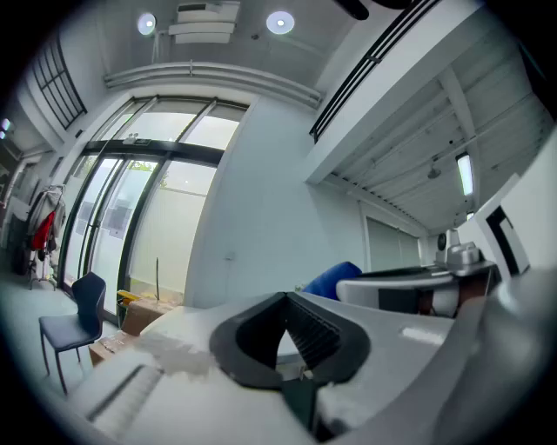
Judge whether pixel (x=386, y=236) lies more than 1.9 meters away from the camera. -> yes
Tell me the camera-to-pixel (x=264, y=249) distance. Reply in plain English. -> Somewhere near 1.31 meters.
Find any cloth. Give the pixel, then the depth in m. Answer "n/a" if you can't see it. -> (x=329, y=277), 0.15 meters
